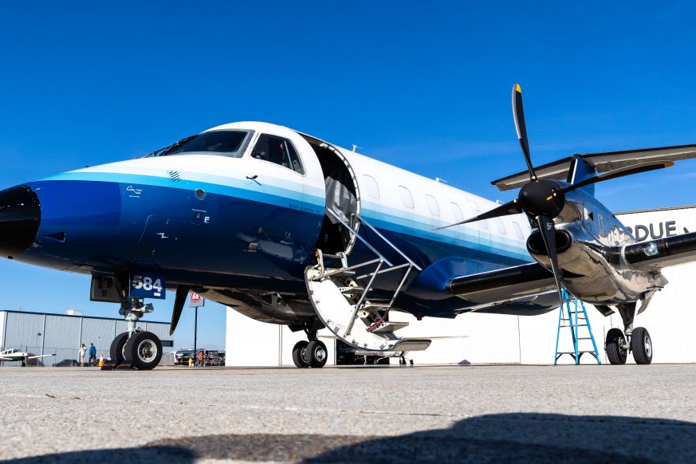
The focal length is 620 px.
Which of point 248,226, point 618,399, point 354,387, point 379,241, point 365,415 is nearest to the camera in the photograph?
point 365,415

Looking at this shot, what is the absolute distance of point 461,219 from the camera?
1447 cm

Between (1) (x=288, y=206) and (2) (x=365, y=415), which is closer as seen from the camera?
(2) (x=365, y=415)

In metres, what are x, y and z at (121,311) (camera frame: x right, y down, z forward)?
(-3.65, 1.28, 9.88)

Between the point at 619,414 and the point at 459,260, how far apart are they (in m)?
10.8

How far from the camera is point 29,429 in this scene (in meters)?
2.66

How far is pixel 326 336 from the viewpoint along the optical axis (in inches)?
1013

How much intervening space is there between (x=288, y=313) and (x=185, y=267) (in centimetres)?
425

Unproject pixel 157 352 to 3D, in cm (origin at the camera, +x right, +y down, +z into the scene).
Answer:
(-301, 191, 969)

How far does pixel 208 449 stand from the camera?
6.99 ft

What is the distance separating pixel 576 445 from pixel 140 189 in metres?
7.97

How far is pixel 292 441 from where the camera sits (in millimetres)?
2296

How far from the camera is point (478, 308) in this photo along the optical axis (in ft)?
49.2

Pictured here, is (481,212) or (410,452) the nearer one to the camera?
(410,452)

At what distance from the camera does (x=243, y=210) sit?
9964 millimetres

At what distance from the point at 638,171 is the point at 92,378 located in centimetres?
826

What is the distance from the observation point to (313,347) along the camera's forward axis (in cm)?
1397

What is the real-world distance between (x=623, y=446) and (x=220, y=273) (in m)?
8.92

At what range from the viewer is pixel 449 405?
3.60 metres

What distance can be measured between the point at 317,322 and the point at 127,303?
580cm

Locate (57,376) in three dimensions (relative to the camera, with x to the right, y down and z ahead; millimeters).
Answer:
(-3742, 1865, 7864)

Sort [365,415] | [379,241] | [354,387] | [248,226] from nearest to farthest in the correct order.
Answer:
1. [365,415]
2. [354,387]
3. [248,226]
4. [379,241]

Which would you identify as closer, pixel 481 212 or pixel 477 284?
pixel 477 284
